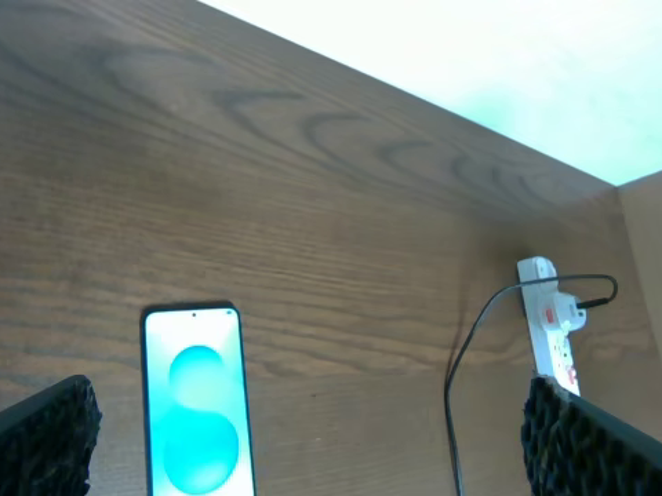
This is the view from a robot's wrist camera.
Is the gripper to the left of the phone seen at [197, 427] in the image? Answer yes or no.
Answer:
No.
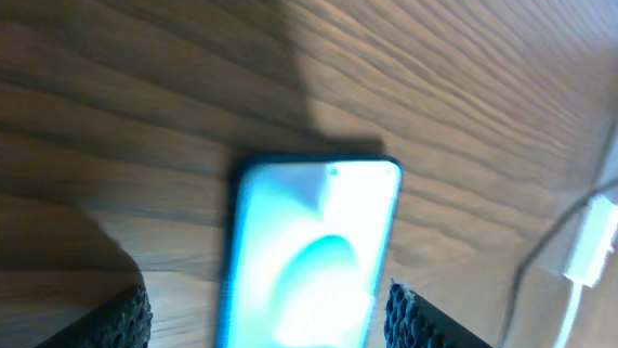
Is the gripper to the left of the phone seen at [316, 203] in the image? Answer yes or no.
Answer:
Yes.
